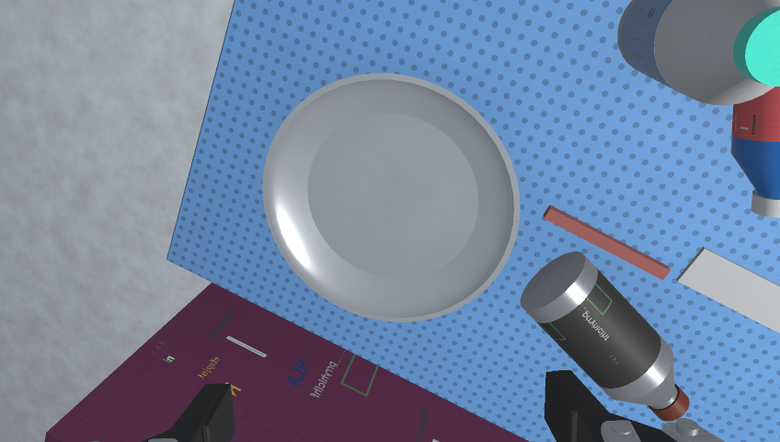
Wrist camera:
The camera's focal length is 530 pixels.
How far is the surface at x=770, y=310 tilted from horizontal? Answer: ~0 deg.
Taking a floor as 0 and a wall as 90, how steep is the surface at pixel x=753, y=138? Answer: ~55 deg.
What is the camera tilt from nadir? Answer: ~25 deg.
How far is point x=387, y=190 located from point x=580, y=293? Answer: ~7.0 in.
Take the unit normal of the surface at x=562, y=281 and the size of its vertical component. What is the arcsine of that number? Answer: ~0 deg.
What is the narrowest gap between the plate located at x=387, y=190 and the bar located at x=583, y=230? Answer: ~1.0 in.
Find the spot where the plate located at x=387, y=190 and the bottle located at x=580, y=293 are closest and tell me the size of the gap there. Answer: ~1.1 in.
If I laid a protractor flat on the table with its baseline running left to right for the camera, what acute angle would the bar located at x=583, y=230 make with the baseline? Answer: ~25 deg.
